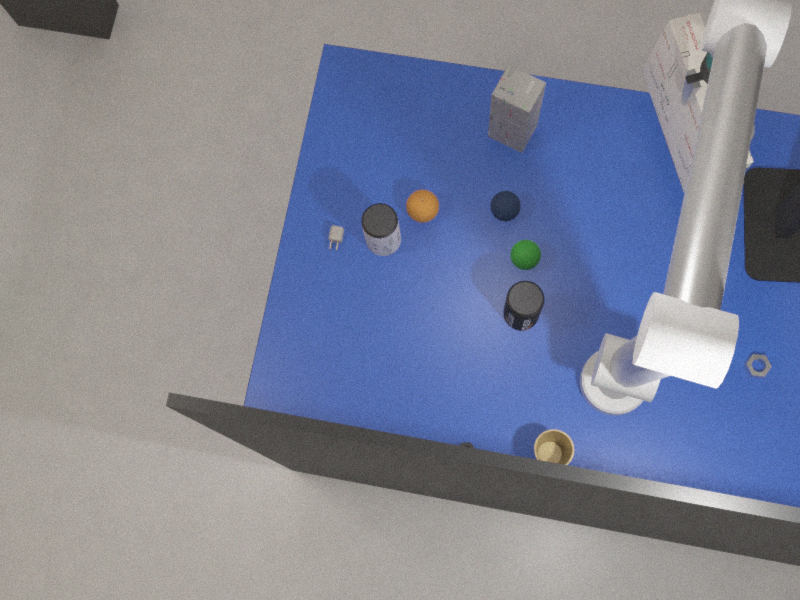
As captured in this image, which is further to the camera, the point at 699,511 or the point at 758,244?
the point at 758,244

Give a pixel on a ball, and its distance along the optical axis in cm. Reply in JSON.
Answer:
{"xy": [505, 206], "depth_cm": 189.9}

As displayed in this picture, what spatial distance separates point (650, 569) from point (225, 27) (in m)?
1.864

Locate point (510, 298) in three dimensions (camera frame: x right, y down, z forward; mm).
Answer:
(192, -3, 1789)

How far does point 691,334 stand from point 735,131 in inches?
12.64

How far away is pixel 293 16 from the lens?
2931mm

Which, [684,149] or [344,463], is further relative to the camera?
[344,463]

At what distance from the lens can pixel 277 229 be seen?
9.127 feet

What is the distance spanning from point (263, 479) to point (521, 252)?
1086 mm

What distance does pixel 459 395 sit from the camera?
6.154 feet

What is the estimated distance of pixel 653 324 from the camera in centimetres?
119.4

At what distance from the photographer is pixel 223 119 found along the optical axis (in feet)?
9.402

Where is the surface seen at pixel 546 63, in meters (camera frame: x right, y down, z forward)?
(0.407, -0.657, 2.860)

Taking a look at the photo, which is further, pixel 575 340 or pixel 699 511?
pixel 575 340

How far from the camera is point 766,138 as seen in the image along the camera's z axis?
6.446 ft

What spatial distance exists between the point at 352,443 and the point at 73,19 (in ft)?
6.194

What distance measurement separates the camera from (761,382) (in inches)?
73.06

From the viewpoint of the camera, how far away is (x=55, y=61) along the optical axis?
293.3cm
